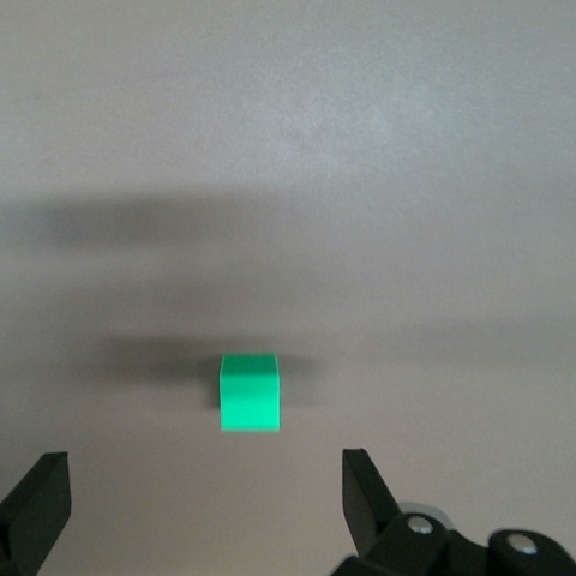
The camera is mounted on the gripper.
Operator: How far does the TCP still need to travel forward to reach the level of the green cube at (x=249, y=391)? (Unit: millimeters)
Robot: Close to 99 millimeters.
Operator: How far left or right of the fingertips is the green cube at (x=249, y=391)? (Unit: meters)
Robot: Roughly 0.019 meters to the right.
